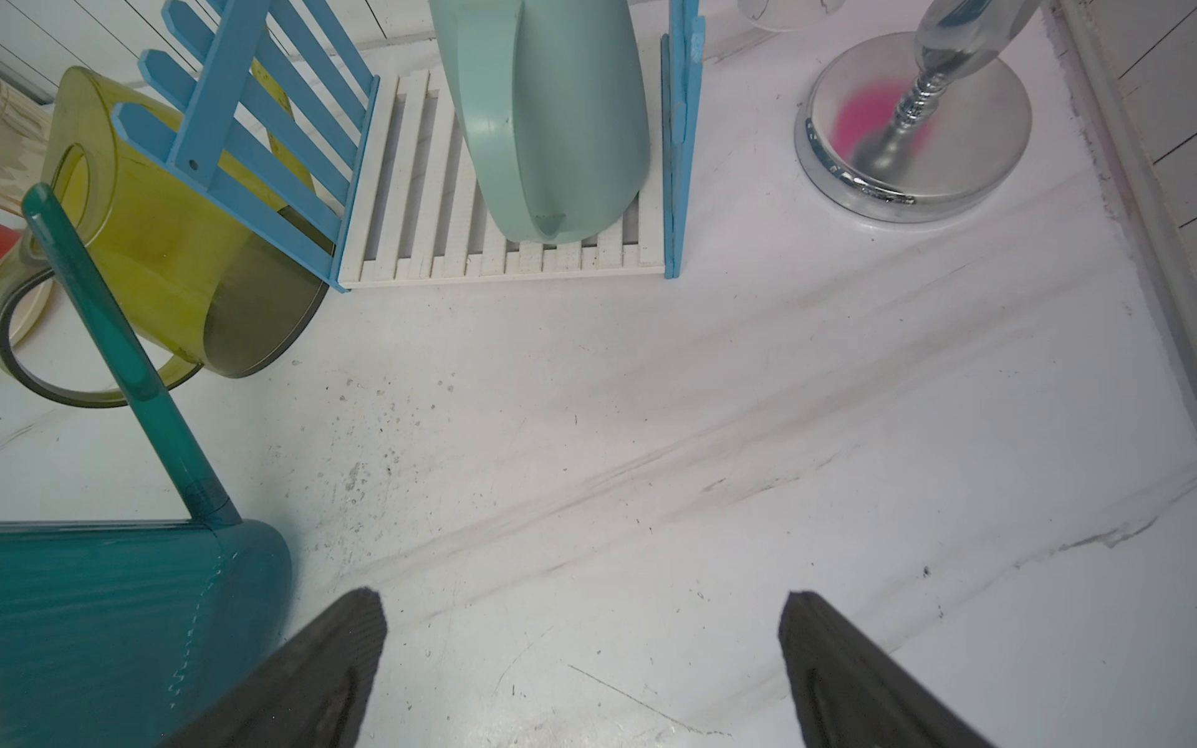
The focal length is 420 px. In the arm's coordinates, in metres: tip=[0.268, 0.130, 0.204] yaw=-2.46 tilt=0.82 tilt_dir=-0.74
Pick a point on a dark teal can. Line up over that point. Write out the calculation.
Dark teal can: pixel (116, 614)
Spot straight below the gripper: (634, 562)
Gap right in the image ≈ -0.252 m
Gap up in the image ≈ -0.022 m
Image right, in the arm's axes = (cos(yaw), sin(yaw)) = (cos(-2.46), sin(-2.46)) = (-0.777, -0.630)
Image up, in the arm's axes = (-sin(yaw), cos(yaw)) = (0.630, -0.777)
Move = gap right × image right + gap up × image up = -0.252 × (-0.777, -0.630) + (-0.022) × (0.630, -0.777) = (0.182, 0.176) m
Target = tip + move = (0.268, 0.130) + (0.182, 0.176) = (0.450, 0.306) m
Length of the move = √(0.182² + 0.176²) = 0.253 m
Already lined up (within 0.02 m)? 0.253 ≥ 0.02, so no
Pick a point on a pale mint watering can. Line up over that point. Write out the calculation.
Pale mint watering can: pixel (557, 128)
Spot straight below the gripper: (634, 562)
Gap right in the image ≈ -0.028 m
Gap up in the image ≈ 0.208 m
Image right, in the arm's axes = (cos(yaw), sin(yaw)) = (cos(-2.46), sin(-2.46)) = (-0.777, -0.630)
Image up, in the arm's axes = (-sin(yaw), cos(yaw)) = (0.630, -0.777)
Move = gap right × image right + gap up × image up = -0.028 × (-0.777, -0.630) + 0.208 × (0.630, -0.777) = (0.153, -0.144) m
Target = tip + move = (0.268, 0.130) + (0.153, -0.144) = (0.421, -0.014) m
Length of the move = √(0.153² + (-0.144)²) = 0.210 m
Already lined up (within 0.02 m)? 0.210 ≥ 0.02, so no
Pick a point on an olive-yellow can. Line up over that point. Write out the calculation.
Olive-yellow can: pixel (181, 258)
Spot straight below the gripper: (634, 562)
Gap right in the image ≈ -0.321 m
Gap up in the image ≈ 0.191 m
Image right, in the arm's axes = (cos(yaw), sin(yaw)) = (cos(-2.46), sin(-2.46)) = (-0.777, -0.630)
Image up, in the arm's axes = (-sin(yaw), cos(yaw)) = (0.630, -0.777)
Move = gap right × image right + gap up × image up = -0.321 × (-0.777, -0.630) + 0.191 × (0.630, -0.777) = (0.370, 0.054) m
Target = tip + move = (0.268, 0.130) + (0.370, 0.054) = (0.638, 0.184) m
Length of the move = √(0.370² + 0.054²) = 0.374 m
Already lined up (within 0.02 m)? 0.374 ≥ 0.02, so no
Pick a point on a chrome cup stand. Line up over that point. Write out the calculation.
Chrome cup stand: pixel (913, 128)
Spot straight below the gripper: (634, 562)
Gap right in the image ≈ 0.208 m
Gap up in the image ≈ 0.269 m
Image right, in the arm's axes = (cos(yaw), sin(yaw)) = (cos(-2.46), sin(-2.46)) = (-0.777, -0.630)
Image up, in the arm's axes = (-sin(yaw), cos(yaw)) = (0.630, -0.777)
Move = gap right × image right + gap up × image up = 0.208 × (-0.777, -0.630) + 0.269 × (0.630, -0.777) = (0.008, -0.340) m
Target = tip + move = (0.268, 0.130) + (0.008, -0.340) = (0.276, -0.210) m
Length of the move = √(0.008² + (-0.340)²) = 0.340 m
Already lined up (within 0.02 m)? 0.340 ≥ 0.02, so no
